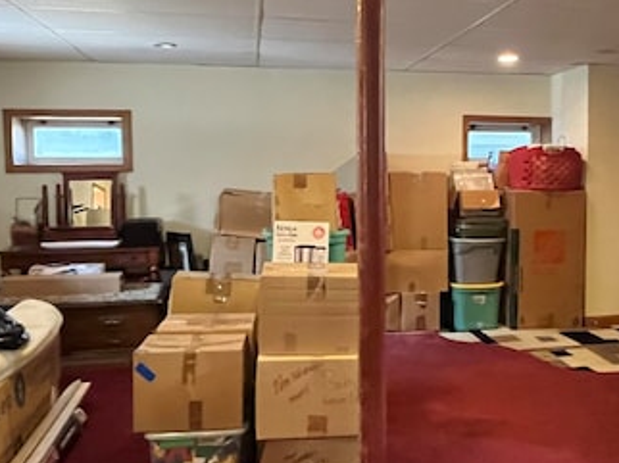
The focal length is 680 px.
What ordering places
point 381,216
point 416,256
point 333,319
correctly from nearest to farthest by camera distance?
point 381,216
point 333,319
point 416,256

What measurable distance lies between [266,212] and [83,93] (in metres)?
1.74

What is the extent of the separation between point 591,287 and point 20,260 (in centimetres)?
430

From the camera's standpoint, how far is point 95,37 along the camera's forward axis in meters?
4.58

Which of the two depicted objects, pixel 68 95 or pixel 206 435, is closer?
pixel 206 435

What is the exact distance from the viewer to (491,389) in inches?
152

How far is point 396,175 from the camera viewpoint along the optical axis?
525cm

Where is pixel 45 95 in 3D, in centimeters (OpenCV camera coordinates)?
(-205, -108, 570)

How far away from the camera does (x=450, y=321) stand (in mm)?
5402

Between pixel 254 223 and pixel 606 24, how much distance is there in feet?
9.88

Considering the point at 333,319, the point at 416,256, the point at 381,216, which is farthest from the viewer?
the point at 416,256

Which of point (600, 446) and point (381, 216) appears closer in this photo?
point (381, 216)

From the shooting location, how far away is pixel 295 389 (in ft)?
8.54

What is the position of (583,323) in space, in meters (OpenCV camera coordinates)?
(2.20, 0.74, 5.25)

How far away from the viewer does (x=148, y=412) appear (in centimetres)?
271

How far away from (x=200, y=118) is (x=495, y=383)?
3.25 m

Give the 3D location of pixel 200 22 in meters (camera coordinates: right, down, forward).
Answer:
(-0.61, -1.20, 4.01)

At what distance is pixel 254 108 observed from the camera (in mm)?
5815

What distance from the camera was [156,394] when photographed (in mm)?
2695

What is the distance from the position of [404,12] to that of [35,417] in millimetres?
2634

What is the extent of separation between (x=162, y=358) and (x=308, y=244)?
81 cm

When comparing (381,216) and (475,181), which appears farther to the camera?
(475,181)

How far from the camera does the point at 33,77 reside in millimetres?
5690
